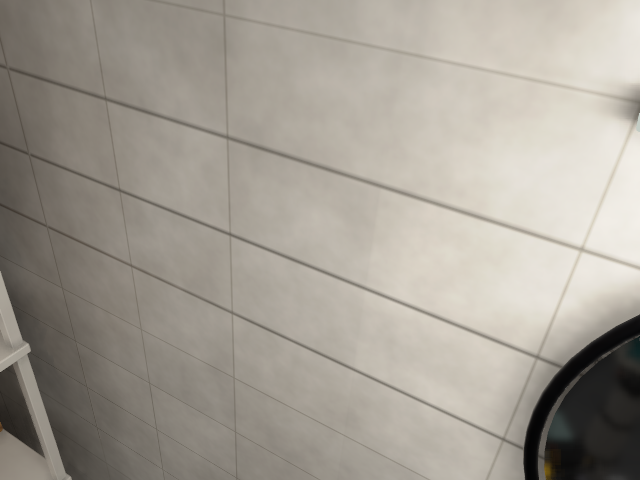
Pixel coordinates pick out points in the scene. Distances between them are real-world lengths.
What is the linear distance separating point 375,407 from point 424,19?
2.585 ft

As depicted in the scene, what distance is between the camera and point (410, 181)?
0.870 m

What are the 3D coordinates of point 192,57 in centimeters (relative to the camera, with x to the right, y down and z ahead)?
(-23.0, -32.9, 97.6)

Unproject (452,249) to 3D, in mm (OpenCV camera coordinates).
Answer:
(218, 16, 889)

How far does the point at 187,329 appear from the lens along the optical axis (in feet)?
4.569

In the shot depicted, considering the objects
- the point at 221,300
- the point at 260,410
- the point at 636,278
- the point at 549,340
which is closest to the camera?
the point at 636,278

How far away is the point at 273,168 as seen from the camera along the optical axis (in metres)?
1.001

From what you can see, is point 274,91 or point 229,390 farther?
point 229,390

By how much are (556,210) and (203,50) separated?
645 mm

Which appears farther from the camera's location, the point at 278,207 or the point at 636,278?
the point at 278,207

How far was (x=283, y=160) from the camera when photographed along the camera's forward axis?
0.980m

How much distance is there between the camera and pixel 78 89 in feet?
3.848

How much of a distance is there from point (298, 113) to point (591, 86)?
0.447 meters

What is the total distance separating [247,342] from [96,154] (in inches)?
22.06

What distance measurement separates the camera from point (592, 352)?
0.753m

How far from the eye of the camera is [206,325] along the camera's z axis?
1342mm

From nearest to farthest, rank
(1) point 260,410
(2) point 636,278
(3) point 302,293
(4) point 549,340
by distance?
1. (2) point 636,278
2. (4) point 549,340
3. (3) point 302,293
4. (1) point 260,410

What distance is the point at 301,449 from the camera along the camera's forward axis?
1.385 metres

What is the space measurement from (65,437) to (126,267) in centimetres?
122.1

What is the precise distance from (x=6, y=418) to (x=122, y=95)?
6.732 feet

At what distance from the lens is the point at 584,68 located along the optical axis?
674 millimetres

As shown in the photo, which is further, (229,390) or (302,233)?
(229,390)

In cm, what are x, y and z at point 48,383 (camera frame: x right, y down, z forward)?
(-102.2, 54.0, 203.5)
